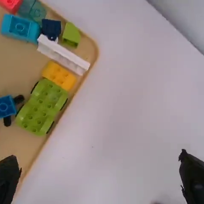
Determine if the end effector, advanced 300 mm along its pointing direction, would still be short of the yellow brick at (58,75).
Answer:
no
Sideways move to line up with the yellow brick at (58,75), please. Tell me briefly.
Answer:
That's 75 mm left.
